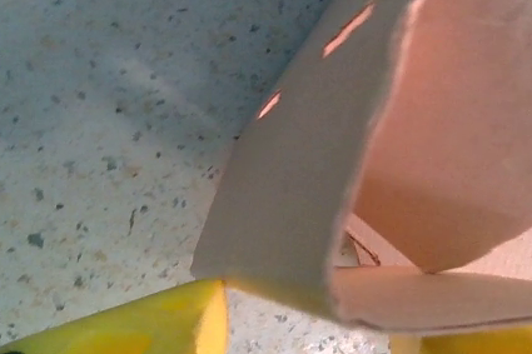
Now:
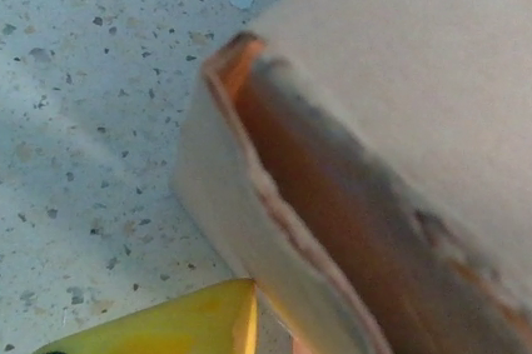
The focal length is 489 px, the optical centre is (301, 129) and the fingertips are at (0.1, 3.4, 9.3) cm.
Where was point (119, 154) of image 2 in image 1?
[133, 46]
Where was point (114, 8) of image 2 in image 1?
out of view
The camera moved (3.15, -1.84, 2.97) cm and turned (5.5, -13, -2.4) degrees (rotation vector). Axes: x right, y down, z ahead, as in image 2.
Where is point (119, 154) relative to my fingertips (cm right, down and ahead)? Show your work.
Match in image 1: (133, 46)
Lens distortion: small
Without the rotation = (133, 46) rotated by (-5.5, 13, 2.4) degrees = (254, 92)
Disparity in x = 254 - 119 = 135 px
Pixels from centre = 254 - 301 = -47 px
Depth = (focal length * move right - pixels from centre * move ahead) / disparity = (489 * 3.15 - (-47) * 2.97) / 135 = (1540.35 - (-139.59)) / 135 = 1679.94 / 135 = 12.4 cm
Right of the camera = (x - centre x) * depth / focal length = (119 - 301) * 12.4 / 489 = -4.6 cm
Down from the camera = (y - centre y) * depth / focal length = (154 - 129) * 12.4 / 489 = 0.6 cm
Offset = (right, down, depth) - fingertips = (-4.6, 0.6, 12.4) - (0.1, 3.4, 9.3) = (-4.7, -2.8, 3.1) cm
Between the fingers? no
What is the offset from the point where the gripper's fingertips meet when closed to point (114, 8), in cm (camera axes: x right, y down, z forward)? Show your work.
Match in image 1: out of view, so can't triangulate
Estimated depth ~ 13.3 cm
Right of the camera = (x - centre x) * depth / focal length = (114 - 301) * 13.3 / 489 = -5.1 cm
Down from the camera = (y - centre y) * depth / focal length = (8 - 129) * 13.3 / 489 = -3.3 cm
Offset = (right, down, depth) - fingertips = (-5.1, -3.3, 13.3) - (0.1, 3.4, 9.3) = (-5.2, -6.7, 4.0) cm
Between the fingers? no
